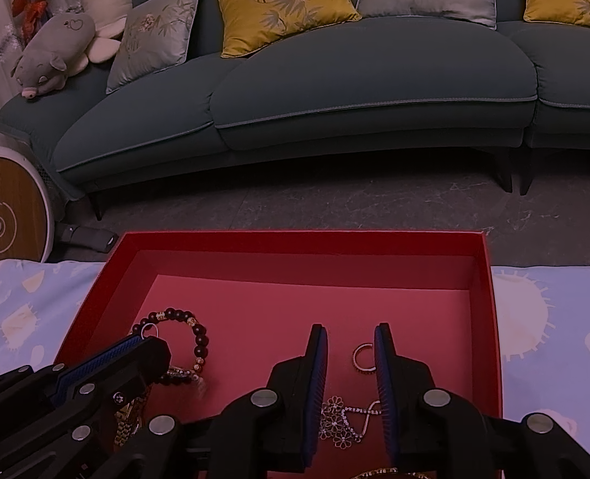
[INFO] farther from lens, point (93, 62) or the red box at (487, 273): Point (93, 62).
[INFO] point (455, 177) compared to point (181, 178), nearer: Point (455, 177).
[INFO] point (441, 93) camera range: 0.553 m.
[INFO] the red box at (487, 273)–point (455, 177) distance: 0.810 m.
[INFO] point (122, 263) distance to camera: 0.229 m.
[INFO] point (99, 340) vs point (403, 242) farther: Point (99, 340).
